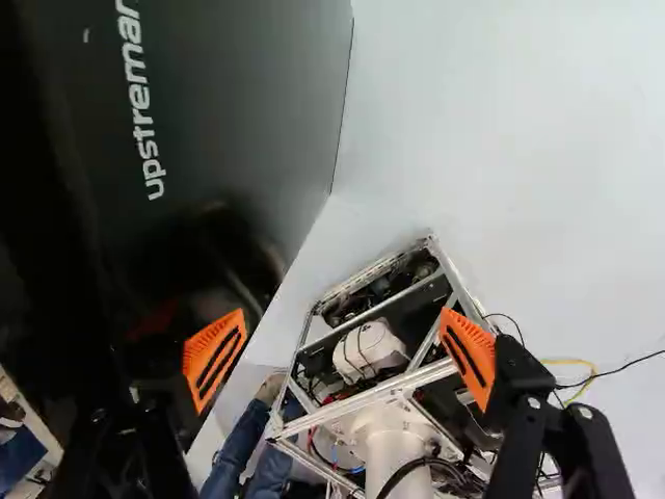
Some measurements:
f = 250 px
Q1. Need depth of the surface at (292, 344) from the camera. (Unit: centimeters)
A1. About 122.2 centimeters

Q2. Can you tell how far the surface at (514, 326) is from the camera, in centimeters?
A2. About 99.5 centimeters

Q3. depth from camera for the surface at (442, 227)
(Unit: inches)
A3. About 33.8 inches

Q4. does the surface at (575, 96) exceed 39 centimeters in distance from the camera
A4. Yes

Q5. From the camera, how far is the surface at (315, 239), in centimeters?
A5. About 92.6 centimeters

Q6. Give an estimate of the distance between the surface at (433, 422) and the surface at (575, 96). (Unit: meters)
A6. About 0.903 meters

